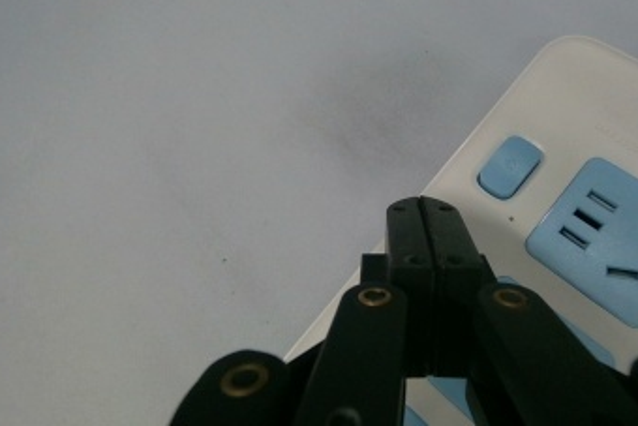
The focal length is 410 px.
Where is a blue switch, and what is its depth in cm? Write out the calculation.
Pixel: (509, 166)
Edges: (489, 191), (529, 142)
Size in the image = √((529 − 489)² + (191 − 142)²) = 63 px
Actual size ≈ 1.9 cm
Depth = focal length × actual size ÷ size in the image = 410 × 1.9 ÷ 63 = 12.4 cm
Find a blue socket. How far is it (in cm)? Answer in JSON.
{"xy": [618, 235], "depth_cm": 10.5}
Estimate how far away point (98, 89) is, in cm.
20.1
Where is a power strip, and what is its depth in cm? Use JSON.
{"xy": [637, 117], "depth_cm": 11.3}
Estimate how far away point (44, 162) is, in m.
0.19
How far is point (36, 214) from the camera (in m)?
0.19
